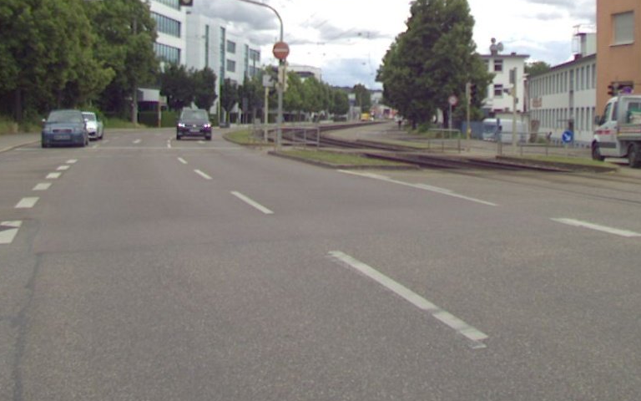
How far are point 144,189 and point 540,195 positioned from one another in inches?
253

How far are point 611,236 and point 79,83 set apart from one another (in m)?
59.6

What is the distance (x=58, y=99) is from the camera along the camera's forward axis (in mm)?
59083

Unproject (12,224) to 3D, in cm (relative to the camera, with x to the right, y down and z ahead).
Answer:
(-363, 26, 981)

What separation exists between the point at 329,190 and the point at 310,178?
242cm

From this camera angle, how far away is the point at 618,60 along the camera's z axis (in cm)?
4172

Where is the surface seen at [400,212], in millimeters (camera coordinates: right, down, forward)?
(989, 134, 10442)

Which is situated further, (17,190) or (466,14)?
(466,14)

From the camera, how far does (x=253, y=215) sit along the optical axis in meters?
10.1

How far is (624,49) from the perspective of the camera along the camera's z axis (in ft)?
135

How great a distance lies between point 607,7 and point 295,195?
34554 millimetres

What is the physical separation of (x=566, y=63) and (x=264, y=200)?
6791 cm

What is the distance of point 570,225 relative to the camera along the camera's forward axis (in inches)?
357

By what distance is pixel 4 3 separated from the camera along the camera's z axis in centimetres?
4516

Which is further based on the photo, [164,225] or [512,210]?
[512,210]

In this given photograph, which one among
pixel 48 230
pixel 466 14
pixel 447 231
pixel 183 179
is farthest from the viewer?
pixel 466 14

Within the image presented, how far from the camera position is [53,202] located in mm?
12119

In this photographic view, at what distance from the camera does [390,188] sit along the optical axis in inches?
523

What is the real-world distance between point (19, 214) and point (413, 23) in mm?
62675

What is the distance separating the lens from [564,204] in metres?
11.3

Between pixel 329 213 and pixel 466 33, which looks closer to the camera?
pixel 329 213

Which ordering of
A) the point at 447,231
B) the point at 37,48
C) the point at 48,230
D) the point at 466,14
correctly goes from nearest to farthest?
the point at 447,231, the point at 48,230, the point at 37,48, the point at 466,14

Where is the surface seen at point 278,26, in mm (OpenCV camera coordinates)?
(-1529, -6145, 29782)
